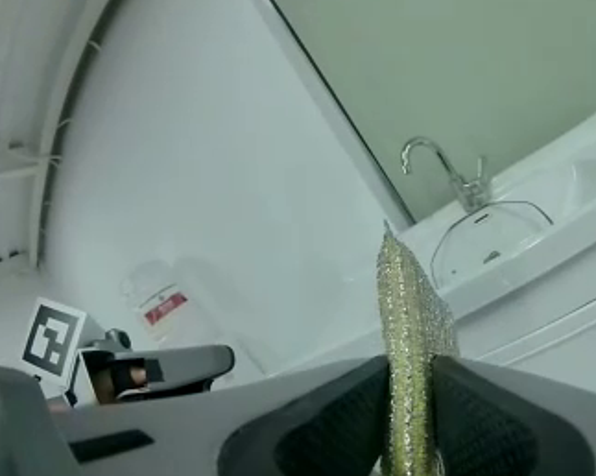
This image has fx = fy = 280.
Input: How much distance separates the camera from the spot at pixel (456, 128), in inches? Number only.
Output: 31.5
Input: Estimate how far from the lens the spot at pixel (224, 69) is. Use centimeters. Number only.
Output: 106.9
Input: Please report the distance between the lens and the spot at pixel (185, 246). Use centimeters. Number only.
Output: 145.5
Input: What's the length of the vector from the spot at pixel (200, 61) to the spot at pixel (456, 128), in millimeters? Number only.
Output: 1092
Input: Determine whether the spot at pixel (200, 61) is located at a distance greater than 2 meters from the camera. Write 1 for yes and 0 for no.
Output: 0
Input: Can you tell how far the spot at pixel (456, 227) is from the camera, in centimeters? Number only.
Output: 66.2
